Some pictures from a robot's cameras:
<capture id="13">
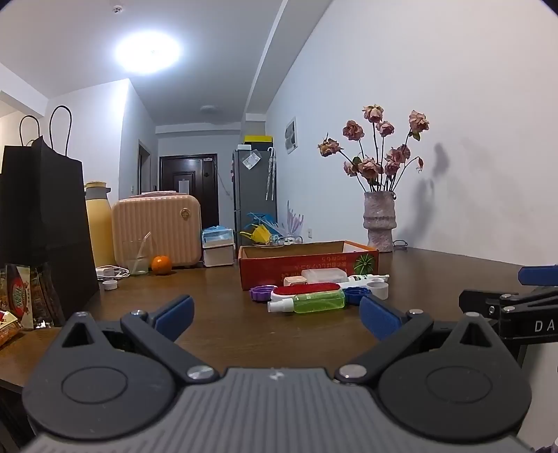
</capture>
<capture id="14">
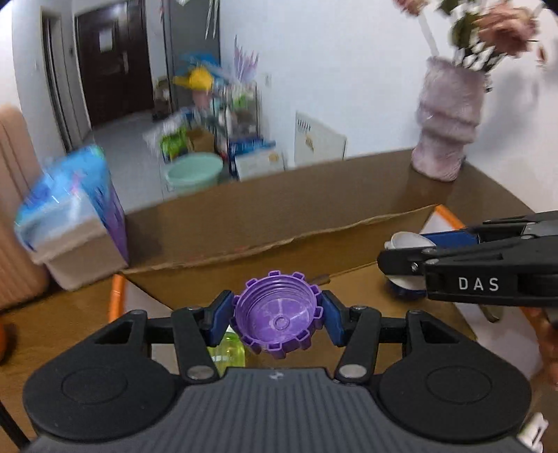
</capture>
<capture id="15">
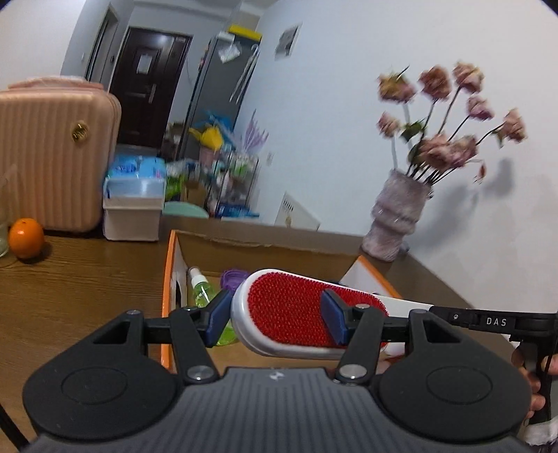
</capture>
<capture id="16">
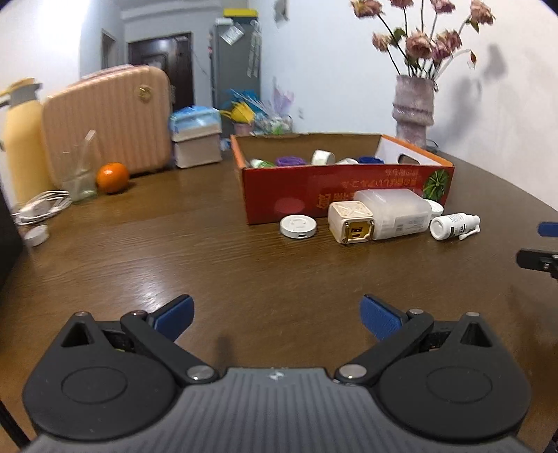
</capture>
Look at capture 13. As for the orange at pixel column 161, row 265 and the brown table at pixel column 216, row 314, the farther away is the orange.
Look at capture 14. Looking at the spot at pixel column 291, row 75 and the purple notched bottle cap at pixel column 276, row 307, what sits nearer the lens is the purple notched bottle cap at pixel column 276, row 307.
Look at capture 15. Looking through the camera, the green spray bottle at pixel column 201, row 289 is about 31.7 centimeters away.
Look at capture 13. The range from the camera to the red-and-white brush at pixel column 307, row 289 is 45.2 centimeters.
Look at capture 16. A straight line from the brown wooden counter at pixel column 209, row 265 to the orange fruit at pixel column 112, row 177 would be 31.6 centimeters long.
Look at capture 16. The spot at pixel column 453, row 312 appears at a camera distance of 18.3 centimeters.
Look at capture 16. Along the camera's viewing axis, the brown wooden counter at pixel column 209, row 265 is 24.7 centimeters out.
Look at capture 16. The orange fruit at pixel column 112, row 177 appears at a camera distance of 40.4 centimeters.
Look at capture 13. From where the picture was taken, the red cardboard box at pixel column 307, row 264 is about 56.6 centimeters away.
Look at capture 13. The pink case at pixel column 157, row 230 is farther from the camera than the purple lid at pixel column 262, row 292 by 27.4 centimeters.
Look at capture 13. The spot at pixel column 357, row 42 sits 124.2 centimeters from the camera.
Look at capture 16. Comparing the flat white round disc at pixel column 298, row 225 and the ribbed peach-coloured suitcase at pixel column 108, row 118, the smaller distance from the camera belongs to the flat white round disc.
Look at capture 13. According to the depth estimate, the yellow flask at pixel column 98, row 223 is 70.6 centimeters from the camera.
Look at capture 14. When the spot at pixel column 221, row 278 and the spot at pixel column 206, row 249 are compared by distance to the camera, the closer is the spot at pixel column 221, row 278.
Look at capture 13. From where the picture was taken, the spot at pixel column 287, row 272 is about 56.2 centimeters away.
